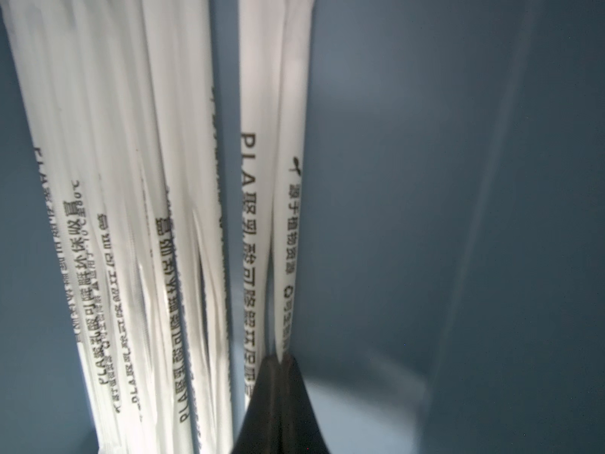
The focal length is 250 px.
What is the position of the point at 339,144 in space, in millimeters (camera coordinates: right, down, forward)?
(10, -21, 71)

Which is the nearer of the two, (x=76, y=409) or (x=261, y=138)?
(x=261, y=138)

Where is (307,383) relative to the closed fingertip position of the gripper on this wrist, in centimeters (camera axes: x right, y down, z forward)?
(1.0, 0.4, 0.0)

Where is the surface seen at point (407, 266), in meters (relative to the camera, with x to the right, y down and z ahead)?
(0.030, 0.011, 0.077)

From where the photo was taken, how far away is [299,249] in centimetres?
8.2

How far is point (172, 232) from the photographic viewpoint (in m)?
0.086

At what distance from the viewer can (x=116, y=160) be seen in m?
0.083

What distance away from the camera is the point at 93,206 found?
3.55 inches

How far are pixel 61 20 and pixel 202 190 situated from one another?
6.9 cm

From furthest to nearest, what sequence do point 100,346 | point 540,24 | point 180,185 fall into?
point 100,346 > point 180,185 > point 540,24

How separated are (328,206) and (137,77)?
0.071 meters

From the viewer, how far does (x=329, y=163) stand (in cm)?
7.3

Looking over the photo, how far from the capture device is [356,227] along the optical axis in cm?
7.7

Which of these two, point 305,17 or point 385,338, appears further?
point 385,338

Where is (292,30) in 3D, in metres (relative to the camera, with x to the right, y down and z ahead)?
(-0.003, -0.046, 0.063)

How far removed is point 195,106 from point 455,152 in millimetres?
72

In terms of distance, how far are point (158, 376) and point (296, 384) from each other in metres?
0.071

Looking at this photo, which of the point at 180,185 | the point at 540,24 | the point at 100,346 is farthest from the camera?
the point at 100,346

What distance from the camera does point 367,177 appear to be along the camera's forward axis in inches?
2.83

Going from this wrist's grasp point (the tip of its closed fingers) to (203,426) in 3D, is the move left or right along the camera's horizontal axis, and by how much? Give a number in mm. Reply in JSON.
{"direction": "left", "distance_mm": 36}

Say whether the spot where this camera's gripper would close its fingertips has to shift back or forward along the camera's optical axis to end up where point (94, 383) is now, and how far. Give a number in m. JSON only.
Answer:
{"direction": "forward", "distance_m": 0.026}

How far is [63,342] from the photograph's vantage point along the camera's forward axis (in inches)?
4.56

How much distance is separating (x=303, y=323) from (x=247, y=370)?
0.031 meters

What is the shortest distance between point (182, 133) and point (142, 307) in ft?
0.226

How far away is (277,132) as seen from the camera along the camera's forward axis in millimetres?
71

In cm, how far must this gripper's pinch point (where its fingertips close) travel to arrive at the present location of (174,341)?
4.5

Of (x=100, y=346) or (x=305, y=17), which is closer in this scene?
(x=305, y=17)
